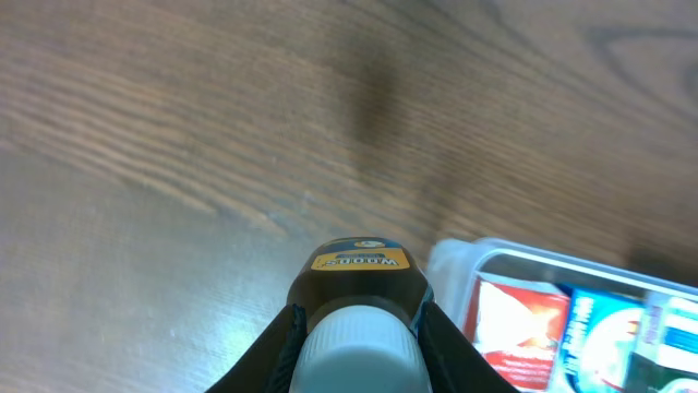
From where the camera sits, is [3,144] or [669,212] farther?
[669,212]

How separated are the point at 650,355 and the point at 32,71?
518mm

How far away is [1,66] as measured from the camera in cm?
27.2

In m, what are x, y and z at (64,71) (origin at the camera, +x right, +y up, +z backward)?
(-0.226, 0.098, -0.275)

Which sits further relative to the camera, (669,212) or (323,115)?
(669,212)

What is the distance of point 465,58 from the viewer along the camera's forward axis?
0.30 metres

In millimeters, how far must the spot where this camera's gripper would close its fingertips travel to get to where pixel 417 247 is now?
210

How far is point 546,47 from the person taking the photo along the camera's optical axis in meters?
0.31

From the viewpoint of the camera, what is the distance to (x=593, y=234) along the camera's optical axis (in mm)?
311

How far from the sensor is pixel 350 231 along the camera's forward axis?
29.3cm

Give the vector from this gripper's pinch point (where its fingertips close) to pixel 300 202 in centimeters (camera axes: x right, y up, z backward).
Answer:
(-4.1, 2.9, -19.4)

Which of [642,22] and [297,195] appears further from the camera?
[642,22]

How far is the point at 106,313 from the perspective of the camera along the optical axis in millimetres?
277

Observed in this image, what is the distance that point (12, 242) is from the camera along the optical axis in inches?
10.70

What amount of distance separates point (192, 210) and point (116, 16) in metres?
0.17

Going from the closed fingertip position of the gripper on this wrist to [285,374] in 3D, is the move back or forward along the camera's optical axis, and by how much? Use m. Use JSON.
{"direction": "back", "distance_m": 0.022}

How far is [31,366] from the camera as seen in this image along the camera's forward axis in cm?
27.3

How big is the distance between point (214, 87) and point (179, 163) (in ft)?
0.22

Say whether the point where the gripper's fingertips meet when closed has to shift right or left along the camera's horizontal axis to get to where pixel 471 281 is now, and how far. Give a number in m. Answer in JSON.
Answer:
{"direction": "right", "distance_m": 0.096}

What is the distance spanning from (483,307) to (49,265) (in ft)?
1.10

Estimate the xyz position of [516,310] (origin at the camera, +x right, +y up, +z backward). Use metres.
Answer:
(0.124, -0.086, -0.265)

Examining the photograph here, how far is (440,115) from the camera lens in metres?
0.30

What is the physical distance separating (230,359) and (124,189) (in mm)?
160

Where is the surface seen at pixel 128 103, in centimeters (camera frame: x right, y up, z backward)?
(-17.8, 7.4, -27.9)

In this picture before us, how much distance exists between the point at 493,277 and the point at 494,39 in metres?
0.20
